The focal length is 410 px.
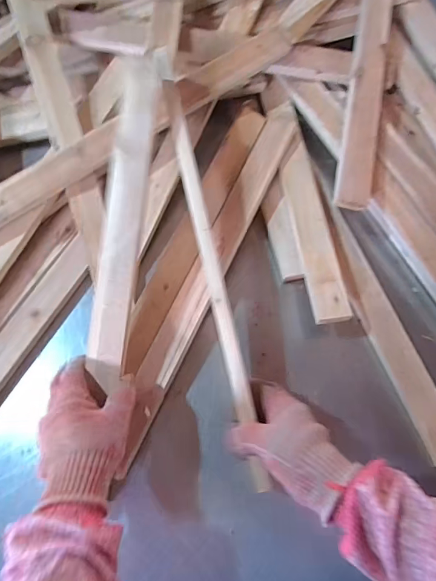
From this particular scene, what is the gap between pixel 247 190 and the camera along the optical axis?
21.30 inches

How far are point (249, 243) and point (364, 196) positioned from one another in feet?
0.511

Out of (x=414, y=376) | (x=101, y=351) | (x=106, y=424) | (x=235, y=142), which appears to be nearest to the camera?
(x=106, y=424)

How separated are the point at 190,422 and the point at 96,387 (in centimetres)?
12.5

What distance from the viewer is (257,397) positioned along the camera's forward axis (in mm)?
459

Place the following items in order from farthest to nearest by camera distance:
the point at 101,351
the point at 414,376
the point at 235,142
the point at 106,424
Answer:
the point at 235,142 > the point at 414,376 > the point at 101,351 > the point at 106,424

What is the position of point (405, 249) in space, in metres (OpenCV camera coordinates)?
(0.249, -0.055, 0.546)

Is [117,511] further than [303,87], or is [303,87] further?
[303,87]

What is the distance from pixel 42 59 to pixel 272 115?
315mm

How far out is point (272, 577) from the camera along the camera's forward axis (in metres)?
0.444

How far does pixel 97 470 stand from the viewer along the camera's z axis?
374 mm

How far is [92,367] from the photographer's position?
1.450 feet

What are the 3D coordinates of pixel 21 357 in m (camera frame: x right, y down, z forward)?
(-0.243, 0.083, 0.508)

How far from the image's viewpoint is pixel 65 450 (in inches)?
14.81

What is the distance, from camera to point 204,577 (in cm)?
44.8

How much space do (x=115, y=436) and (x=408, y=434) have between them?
1.113 ft

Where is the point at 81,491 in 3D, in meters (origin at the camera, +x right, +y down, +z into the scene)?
(-0.119, 0.176, 0.359)

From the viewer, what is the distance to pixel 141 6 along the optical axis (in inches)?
23.06

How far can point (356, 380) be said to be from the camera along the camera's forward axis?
51.0 cm

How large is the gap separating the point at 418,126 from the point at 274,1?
29.5 centimetres

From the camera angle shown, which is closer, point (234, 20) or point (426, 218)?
point (426, 218)

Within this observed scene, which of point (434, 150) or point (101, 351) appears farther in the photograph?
point (434, 150)

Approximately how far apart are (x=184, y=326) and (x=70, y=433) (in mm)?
175
